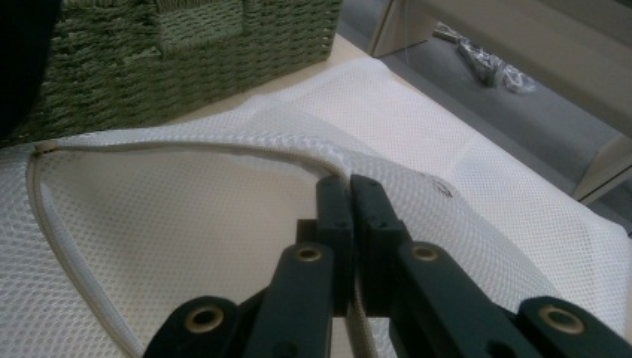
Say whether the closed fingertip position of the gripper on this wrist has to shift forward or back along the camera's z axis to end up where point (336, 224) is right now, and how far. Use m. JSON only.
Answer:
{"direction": "back", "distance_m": 0.031}

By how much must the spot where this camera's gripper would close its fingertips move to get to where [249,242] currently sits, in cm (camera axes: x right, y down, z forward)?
(-5.9, 4.2, 13.5)

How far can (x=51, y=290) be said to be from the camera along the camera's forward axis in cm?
17.9

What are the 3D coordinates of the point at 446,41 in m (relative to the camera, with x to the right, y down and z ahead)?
(0.968, -1.018, 2.385)

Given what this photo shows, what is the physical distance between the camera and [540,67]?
1290 millimetres

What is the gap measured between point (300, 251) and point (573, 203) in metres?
0.409

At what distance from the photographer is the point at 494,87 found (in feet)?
6.854

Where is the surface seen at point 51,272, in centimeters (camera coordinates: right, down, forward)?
(-14.9, 5.3, 18.2)

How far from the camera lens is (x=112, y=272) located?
0.663 feet

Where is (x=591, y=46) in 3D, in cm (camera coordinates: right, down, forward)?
(96.0, -45.9, 112.2)

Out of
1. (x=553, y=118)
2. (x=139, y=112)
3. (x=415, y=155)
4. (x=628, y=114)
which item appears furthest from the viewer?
(x=553, y=118)

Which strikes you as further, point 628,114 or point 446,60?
point 446,60

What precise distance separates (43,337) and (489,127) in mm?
1998

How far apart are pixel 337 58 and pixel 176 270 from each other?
0.352 metres

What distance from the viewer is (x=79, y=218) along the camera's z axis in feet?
0.648

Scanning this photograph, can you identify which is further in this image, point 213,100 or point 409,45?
point 409,45

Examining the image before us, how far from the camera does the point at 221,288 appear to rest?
222 mm

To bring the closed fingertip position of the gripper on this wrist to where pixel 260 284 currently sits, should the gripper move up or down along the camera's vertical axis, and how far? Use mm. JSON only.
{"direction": "down", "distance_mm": 69}

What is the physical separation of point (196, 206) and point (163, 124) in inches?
5.04

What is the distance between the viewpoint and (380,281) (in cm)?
7.8

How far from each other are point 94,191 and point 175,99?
13.9cm

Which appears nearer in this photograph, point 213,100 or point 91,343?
point 91,343

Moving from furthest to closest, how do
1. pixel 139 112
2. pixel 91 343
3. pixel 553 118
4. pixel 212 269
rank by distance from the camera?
pixel 553 118
pixel 139 112
pixel 212 269
pixel 91 343

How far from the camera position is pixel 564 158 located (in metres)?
1.739

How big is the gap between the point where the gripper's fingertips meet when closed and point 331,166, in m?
0.031

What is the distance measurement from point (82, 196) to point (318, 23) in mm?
311

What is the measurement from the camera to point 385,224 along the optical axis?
7.9 cm
